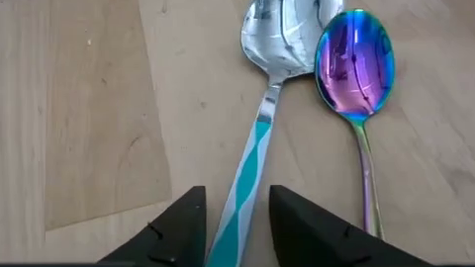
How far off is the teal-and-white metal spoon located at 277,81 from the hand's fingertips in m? ~0.053 metres
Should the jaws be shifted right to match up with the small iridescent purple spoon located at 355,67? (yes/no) yes
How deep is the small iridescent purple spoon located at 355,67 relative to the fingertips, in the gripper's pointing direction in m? ~0.041 metres
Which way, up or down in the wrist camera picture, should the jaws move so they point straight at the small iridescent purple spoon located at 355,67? up
